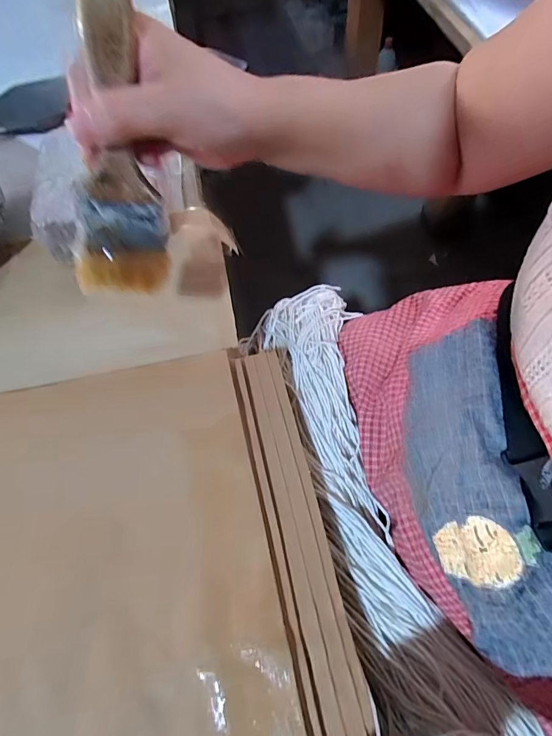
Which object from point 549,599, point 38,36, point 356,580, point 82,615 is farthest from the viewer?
point 38,36

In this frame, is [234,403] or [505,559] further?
[234,403]

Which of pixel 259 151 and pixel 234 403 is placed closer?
pixel 259 151

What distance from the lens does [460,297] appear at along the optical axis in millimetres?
401

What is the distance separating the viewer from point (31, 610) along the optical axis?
10.17 inches

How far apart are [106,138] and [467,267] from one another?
4.004 feet

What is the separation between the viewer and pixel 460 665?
1.053ft

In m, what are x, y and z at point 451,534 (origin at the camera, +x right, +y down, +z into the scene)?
(0.119, 0.110, 0.267)

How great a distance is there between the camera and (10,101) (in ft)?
1.69

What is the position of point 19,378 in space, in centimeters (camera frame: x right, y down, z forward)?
(-22.6, 0.6, 36.3)

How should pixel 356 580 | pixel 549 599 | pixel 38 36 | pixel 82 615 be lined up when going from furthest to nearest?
pixel 38 36
pixel 356 580
pixel 82 615
pixel 549 599

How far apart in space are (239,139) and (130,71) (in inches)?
2.46

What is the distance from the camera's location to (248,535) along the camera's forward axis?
0.29 m

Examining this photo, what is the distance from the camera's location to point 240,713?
24.1 cm

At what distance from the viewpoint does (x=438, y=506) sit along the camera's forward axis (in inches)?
10.74

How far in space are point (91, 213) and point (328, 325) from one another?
0.856 ft

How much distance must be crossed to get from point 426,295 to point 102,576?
1.277 feet

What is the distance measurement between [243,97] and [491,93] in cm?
15.4

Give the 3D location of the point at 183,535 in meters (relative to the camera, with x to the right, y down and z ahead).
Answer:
(-0.063, 0.115, 0.288)

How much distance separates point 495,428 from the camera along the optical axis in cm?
25.1

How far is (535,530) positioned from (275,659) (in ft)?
0.57

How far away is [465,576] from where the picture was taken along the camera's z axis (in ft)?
0.86

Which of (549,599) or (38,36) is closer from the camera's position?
(549,599)
